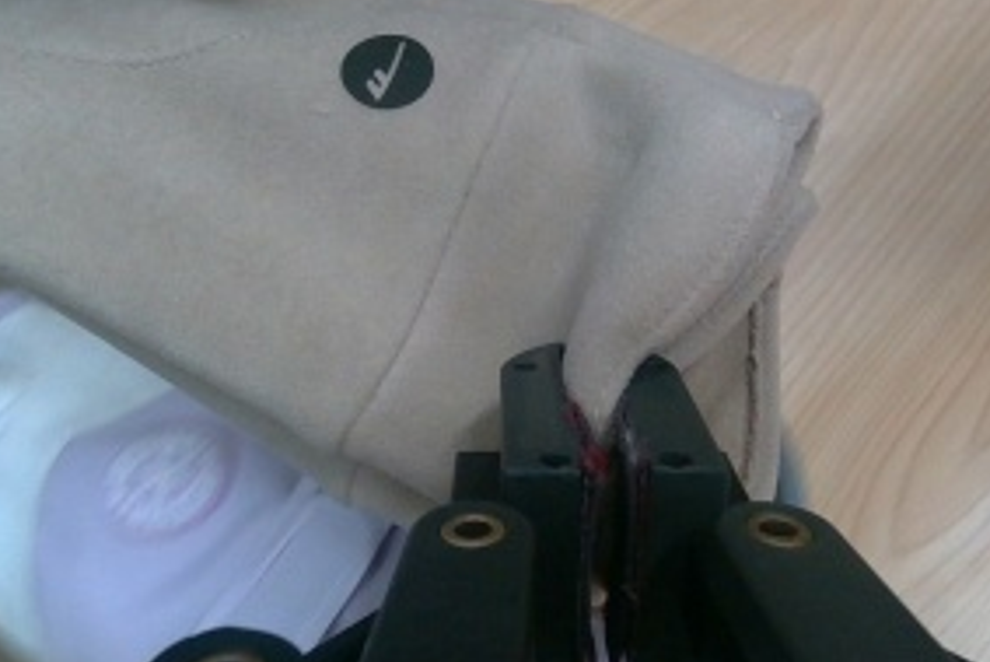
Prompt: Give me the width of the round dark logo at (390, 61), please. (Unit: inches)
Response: 0.6

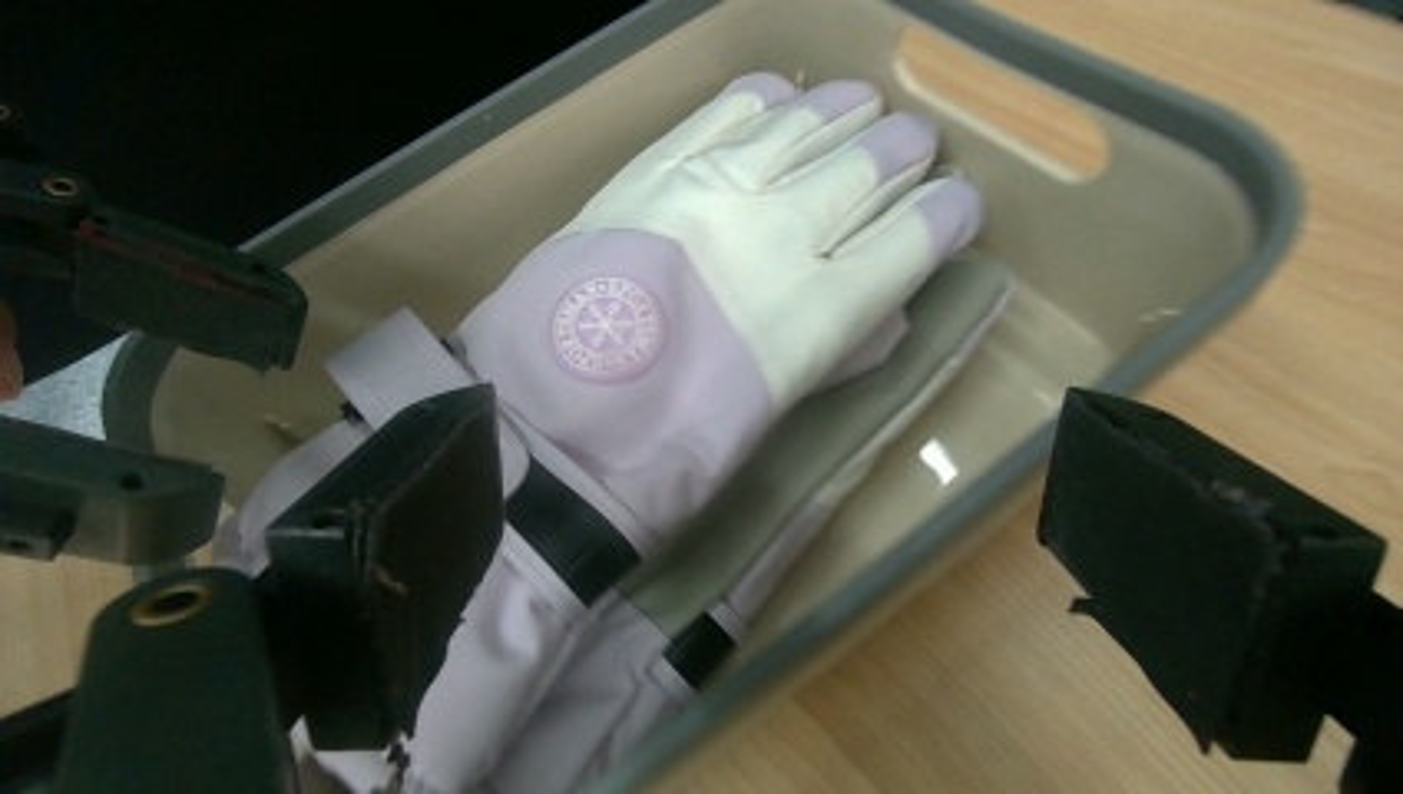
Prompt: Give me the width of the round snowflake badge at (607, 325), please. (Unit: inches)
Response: 1.1

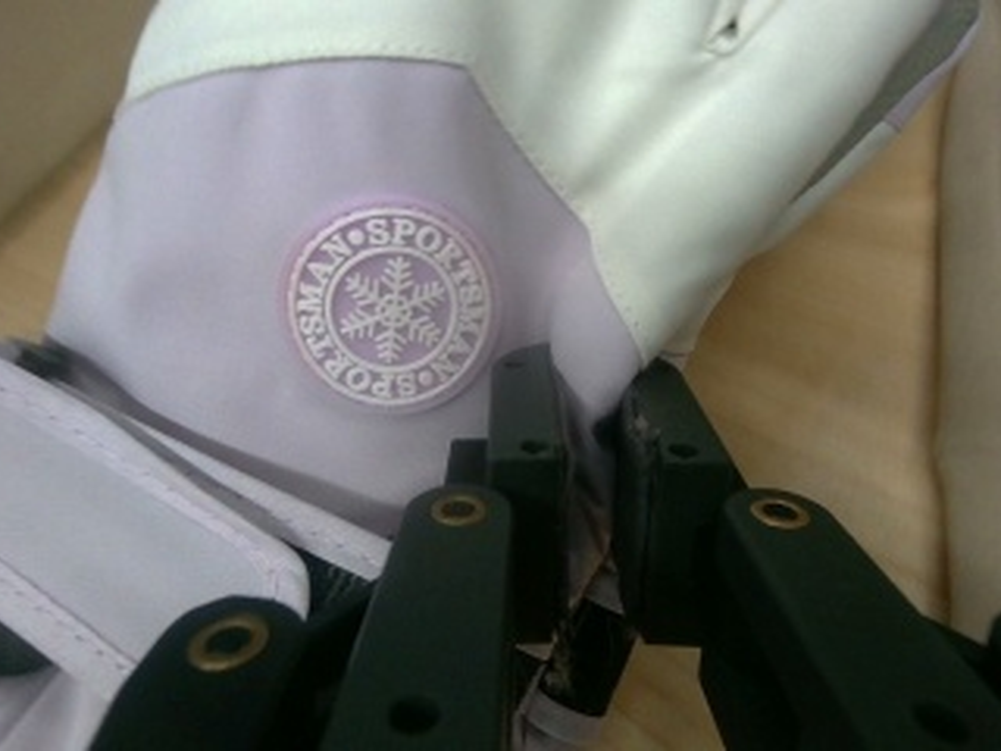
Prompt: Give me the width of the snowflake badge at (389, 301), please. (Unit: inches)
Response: 1.1

